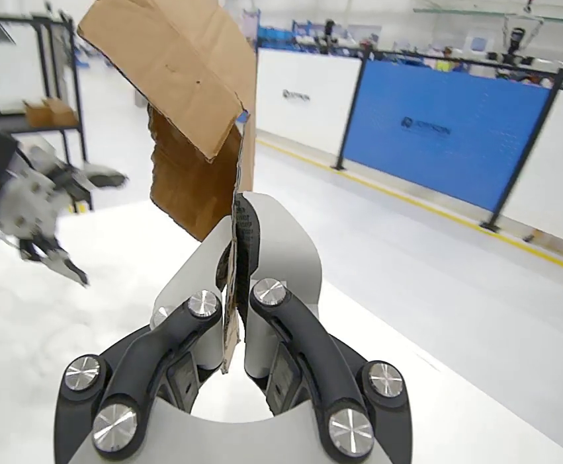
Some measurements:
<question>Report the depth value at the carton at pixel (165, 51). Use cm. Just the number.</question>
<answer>11.1</answer>
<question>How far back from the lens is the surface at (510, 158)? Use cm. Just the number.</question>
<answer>242.6</answer>
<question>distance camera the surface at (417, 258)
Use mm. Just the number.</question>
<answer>1982</answer>
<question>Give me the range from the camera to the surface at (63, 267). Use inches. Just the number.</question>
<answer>12.8</answer>
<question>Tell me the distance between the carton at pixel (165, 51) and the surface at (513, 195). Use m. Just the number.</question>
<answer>2.957</answer>
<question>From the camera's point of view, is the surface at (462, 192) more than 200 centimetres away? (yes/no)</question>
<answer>yes</answer>
